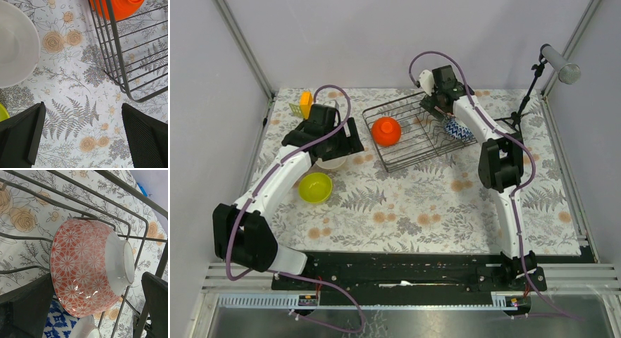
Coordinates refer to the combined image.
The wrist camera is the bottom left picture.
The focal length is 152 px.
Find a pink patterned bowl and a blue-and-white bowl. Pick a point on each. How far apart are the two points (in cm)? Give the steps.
Pink patterned bowl: at (85, 266), depth ≈ 13.2 cm
Blue-and-white bowl: at (61, 325), depth ≈ 15.2 cm
Offset across the image ≈ 6.7 cm
Depth offset = 15.2 - 13.2 = 2.0 cm
Distance = √(offset across the image² + depth offset²) = √(6.7² + 2.0²) = 7.0 cm
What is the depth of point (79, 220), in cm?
16.4
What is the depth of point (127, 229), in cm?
29.4
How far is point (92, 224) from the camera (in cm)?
15.8
